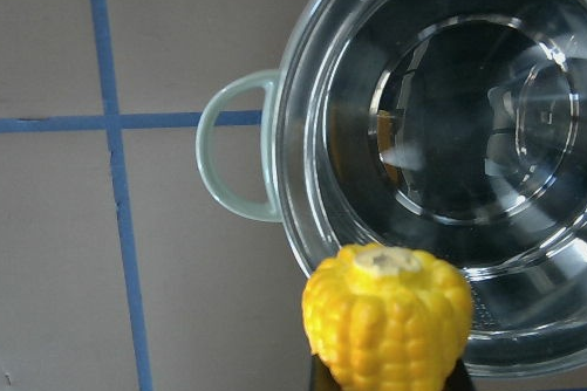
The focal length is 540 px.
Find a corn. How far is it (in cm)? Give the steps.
Location: (388, 310)
Endpoints: (320, 358), (457, 358)
Apparent span = 457 − 320 = 137 px
Real span ≈ 3.6 cm
Depth = focal length × real span / apparent span = 540 × 3.6 / 137 = 14.2 cm
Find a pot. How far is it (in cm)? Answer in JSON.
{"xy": [489, 90], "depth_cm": 33.4}
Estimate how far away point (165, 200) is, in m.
0.38
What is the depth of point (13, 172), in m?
0.37
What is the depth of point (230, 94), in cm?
24.9
